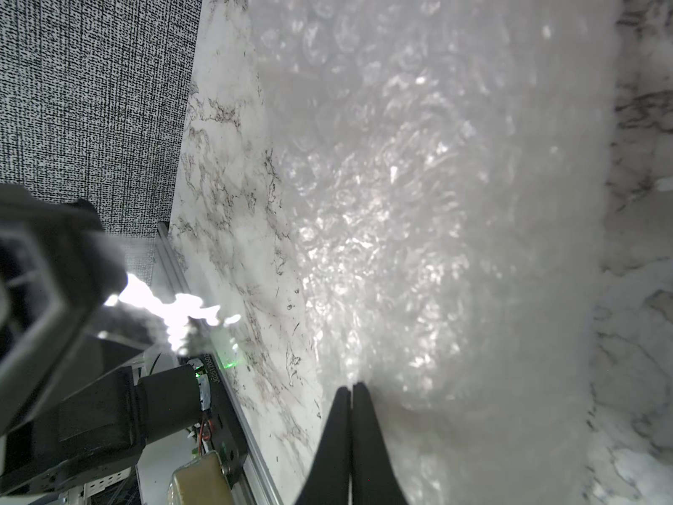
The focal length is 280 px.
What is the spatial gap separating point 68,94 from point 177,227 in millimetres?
223

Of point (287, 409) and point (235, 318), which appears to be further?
point (235, 318)

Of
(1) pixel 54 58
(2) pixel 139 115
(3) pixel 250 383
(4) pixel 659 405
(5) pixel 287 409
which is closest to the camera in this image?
(4) pixel 659 405

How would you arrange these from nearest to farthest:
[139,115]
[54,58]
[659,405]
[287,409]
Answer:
[659,405] → [287,409] → [54,58] → [139,115]

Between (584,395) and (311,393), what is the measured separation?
0.164m

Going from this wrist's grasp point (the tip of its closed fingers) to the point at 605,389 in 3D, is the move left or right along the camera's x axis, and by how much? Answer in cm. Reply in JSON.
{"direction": "right", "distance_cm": 8.6}

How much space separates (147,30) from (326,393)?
1.768 ft

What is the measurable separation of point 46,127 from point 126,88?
0.391ft

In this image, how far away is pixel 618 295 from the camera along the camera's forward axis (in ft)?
0.293

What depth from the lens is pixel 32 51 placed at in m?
0.381

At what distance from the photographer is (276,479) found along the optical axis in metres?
0.251

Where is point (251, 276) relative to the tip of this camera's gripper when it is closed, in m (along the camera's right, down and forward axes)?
(-0.087, -0.027, 0.182)

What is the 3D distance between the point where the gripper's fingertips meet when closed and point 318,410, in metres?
0.124

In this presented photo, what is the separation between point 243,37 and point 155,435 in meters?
0.398

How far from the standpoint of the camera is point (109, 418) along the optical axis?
284 mm

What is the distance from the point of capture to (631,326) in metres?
0.087

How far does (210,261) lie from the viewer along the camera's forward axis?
359 mm

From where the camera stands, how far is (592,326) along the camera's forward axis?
0.302 ft

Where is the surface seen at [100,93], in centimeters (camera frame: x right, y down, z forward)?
(-35.4, -22.3, 43.6)

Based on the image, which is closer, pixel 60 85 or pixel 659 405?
pixel 659 405

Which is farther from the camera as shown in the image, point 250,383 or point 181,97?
point 181,97

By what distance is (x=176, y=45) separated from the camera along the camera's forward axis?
1.482 feet

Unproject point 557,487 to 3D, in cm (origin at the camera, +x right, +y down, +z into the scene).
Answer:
(8.1, 8.0, 10.1)

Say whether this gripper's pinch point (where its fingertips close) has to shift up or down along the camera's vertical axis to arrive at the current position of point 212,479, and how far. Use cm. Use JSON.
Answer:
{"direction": "down", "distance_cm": 16.8}

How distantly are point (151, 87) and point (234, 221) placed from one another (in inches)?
12.99

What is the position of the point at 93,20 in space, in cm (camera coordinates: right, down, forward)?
(-33.3, -29.7, 39.5)

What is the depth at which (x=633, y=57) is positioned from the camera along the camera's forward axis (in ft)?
0.276
